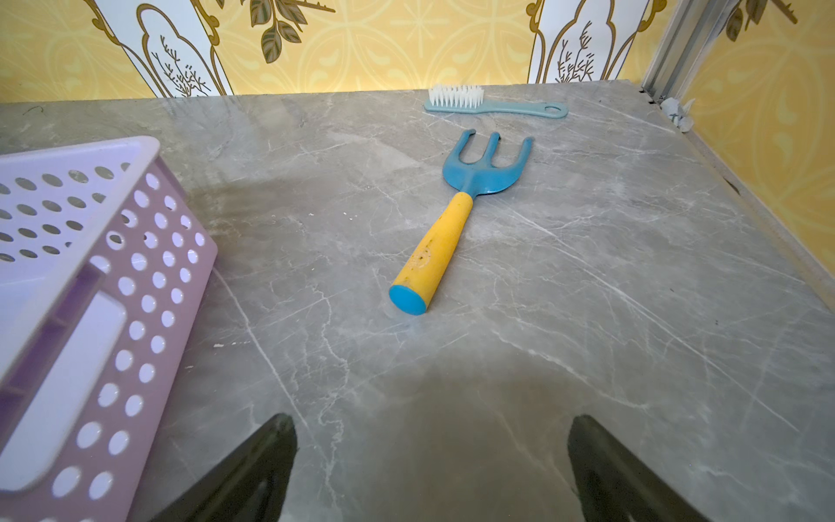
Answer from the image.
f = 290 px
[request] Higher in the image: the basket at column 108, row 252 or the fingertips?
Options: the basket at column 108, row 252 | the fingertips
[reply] the basket at column 108, row 252
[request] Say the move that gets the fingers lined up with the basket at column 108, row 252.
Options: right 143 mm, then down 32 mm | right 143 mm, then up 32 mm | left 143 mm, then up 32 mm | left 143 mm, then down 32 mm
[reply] left 143 mm, then up 32 mm
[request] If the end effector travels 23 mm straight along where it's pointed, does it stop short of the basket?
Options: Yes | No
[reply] Yes
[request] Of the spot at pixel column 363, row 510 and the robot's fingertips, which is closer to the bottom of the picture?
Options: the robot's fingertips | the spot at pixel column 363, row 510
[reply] the spot at pixel column 363, row 510
